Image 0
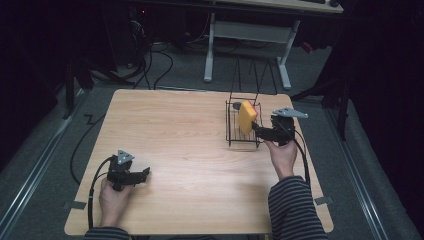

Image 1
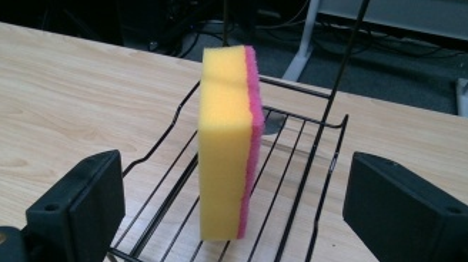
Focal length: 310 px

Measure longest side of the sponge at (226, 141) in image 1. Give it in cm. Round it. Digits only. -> 12
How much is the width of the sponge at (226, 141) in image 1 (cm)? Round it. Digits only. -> 3
